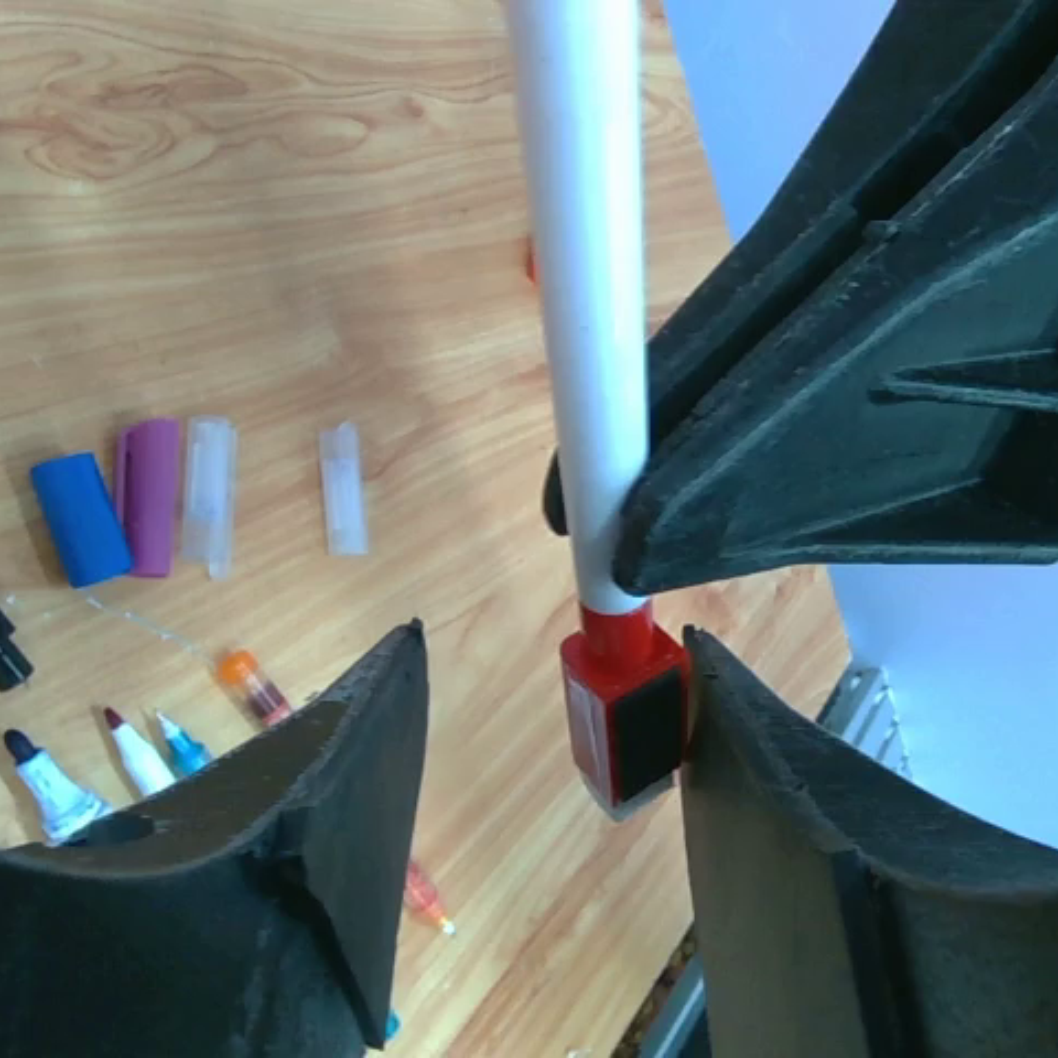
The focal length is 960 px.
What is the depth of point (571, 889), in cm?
37.2
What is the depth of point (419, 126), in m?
0.364
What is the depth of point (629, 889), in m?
0.403
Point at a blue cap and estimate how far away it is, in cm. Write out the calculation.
Location: (67, 479)
Edge pixels: (59, 456), (104, 580)
Span in pixels = √((104 − 59)² + (580 − 456)²) = 132 px
Physical span ≈ 3.1 cm
Depth = focal length × physical span ÷ span in pixels = 960 × 3.1 ÷ 132 = 22.5 cm
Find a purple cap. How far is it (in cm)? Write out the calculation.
Location: (150, 439)
Edge pixels: (147, 422), (147, 576)
Span in pixels = 576 − 422 = 154 px
Physical span ≈ 4.0 cm
Depth = focal length × physical span ÷ span in pixels = 960 × 4.0 ÷ 154 = 24.9 cm
